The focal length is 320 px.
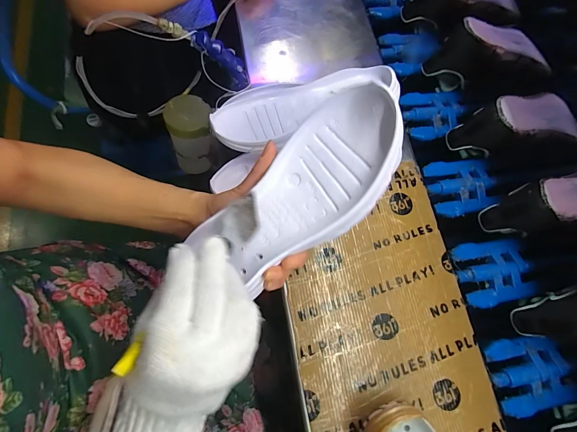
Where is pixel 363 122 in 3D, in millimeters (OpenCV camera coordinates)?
(63, -79, 267)

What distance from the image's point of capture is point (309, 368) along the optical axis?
0.390 meters

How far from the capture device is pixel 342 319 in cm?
40.8

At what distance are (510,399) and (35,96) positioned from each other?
102.5 centimetres

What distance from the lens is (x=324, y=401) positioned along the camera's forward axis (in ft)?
1.246

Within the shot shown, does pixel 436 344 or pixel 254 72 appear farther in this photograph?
pixel 254 72

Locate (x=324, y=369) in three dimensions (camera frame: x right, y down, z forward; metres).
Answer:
(0.044, 0.185, 0.390)

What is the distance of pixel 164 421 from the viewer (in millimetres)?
220

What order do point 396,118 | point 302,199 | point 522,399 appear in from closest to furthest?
point 396,118
point 302,199
point 522,399

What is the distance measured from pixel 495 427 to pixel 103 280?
0.505 m

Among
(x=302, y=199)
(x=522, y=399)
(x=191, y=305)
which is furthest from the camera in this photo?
(x=522, y=399)

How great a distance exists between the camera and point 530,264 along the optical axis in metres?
0.492

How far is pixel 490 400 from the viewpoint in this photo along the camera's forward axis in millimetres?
399

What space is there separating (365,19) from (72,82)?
65.5 centimetres

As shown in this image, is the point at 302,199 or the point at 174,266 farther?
the point at 302,199

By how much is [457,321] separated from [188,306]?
1.182 feet

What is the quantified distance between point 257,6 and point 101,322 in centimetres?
56.6

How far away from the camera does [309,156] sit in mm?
297

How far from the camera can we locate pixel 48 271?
0.365 metres

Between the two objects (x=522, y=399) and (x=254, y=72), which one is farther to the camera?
(x=254, y=72)

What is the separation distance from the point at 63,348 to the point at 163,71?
50.1 cm

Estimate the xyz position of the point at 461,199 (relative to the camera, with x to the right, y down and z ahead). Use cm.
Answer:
(27.8, -2.7, 51.6)

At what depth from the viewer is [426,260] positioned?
1.443ft
